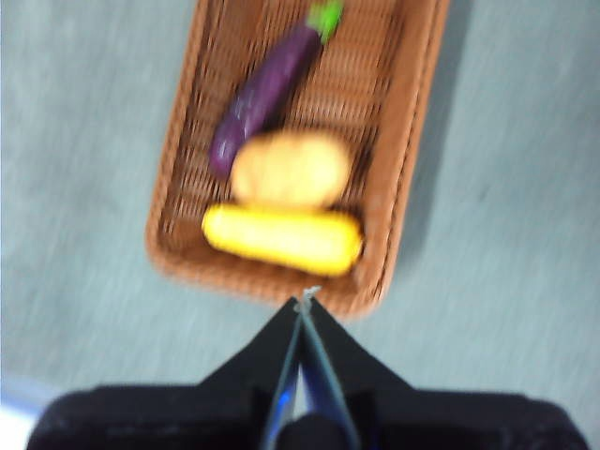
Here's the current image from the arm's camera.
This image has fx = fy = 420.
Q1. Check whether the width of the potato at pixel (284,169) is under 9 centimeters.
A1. Yes.

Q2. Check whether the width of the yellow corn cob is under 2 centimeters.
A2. No.

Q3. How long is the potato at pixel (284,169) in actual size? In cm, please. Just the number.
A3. 9.0

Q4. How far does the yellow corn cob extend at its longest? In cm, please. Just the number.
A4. 12.7

